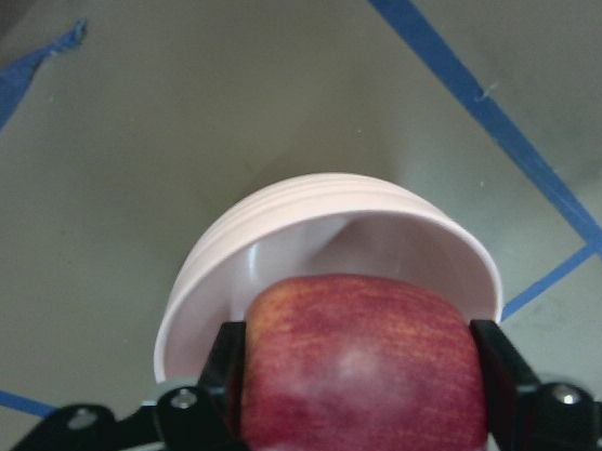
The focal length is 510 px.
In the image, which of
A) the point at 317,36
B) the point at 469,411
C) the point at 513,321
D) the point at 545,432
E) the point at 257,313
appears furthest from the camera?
the point at 513,321

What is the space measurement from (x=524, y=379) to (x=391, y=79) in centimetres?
11.0

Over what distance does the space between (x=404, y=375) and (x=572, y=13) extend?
0.143 meters

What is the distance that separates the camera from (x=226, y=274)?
182 millimetres

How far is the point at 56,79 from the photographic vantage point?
0.523ft

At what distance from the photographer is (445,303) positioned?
0.467ft

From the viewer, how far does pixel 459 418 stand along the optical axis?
12.0cm

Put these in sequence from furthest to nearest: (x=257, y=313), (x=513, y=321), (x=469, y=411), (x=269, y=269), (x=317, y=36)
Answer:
(x=513, y=321)
(x=269, y=269)
(x=317, y=36)
(x=257, y=313)
(x=469, y=411)

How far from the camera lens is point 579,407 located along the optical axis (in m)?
0.100

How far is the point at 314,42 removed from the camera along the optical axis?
166 mm

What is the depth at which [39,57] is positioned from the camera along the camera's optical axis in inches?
6.09

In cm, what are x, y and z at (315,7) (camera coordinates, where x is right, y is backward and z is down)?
(0.5, -16.0, -6.9)

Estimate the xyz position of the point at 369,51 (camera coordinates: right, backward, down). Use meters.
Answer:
(0.023, -0.171, -0.059)

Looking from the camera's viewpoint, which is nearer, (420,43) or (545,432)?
(545,432)

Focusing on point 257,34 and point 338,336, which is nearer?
point 338,336

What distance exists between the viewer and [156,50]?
159mm

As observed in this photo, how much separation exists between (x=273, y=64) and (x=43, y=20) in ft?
0.224

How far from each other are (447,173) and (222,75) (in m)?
0.099

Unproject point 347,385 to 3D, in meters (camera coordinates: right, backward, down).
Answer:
(0.011, -0.119, 0.038)

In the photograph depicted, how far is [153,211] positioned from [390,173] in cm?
9.3

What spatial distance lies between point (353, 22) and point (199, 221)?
0.093 m

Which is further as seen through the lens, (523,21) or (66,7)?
(523,21)

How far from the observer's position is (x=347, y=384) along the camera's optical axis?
12.0cm
